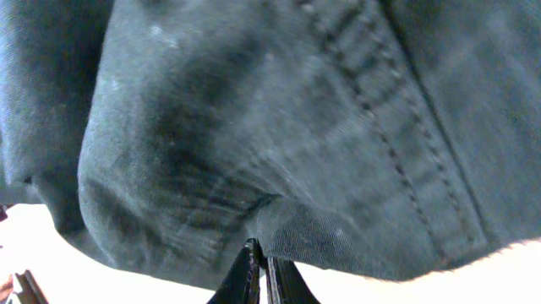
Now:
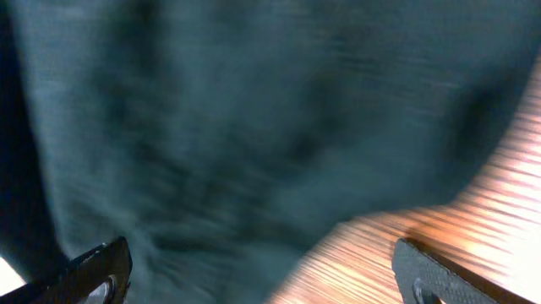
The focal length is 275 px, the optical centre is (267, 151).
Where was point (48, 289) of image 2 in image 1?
on the gripper
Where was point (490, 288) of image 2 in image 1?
on the gripper
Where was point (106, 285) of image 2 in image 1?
on the gripper
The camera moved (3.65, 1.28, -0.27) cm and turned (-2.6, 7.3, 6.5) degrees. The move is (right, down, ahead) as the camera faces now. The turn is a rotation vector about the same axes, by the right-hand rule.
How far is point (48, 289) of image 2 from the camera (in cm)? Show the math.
Same point in image 1: it moves with the camera, so can't triangulate
Depth ≈ 5.9 cm
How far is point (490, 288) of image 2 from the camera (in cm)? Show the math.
Same point in image 1: it moves with the camera, so can't triangulate
Depth ≈ 6.1 cm
